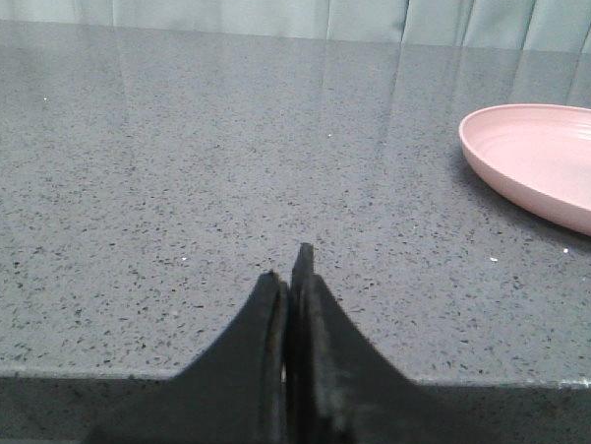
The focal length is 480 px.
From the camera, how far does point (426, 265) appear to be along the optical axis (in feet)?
0.81

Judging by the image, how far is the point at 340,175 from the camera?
0.33 meters

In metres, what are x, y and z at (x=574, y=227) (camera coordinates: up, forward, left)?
(-0.003, 0.266, -0.153)

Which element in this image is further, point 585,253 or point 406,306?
point 585,253

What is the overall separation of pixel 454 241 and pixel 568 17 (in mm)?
658

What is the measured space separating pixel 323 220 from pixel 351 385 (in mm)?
209

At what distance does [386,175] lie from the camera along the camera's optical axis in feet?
1.09

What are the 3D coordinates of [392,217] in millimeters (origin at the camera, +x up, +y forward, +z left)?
(3, 286, -58)

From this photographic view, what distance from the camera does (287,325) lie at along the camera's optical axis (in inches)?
4.41

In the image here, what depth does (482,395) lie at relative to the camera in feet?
0.61

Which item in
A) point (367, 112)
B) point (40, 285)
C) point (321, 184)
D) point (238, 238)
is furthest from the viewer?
point (367, 112)

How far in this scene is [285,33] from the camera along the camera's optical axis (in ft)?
2.46

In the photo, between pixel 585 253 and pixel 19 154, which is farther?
pixel 19 154

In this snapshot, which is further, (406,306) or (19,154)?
(19,154)

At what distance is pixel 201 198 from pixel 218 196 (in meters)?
0.01

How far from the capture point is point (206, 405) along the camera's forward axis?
6.5 cm

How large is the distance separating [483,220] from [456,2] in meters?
0.56

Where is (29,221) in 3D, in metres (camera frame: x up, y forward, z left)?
(0.001, 0.262, 0.143)

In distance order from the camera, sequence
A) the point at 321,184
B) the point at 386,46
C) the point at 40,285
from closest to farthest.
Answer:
the point at 40,285
the point at 321,184
the point at 386,46

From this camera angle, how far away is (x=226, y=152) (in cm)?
35.3

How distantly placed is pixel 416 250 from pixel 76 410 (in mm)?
172

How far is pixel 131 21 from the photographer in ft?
2.44

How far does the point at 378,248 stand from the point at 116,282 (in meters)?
0.13
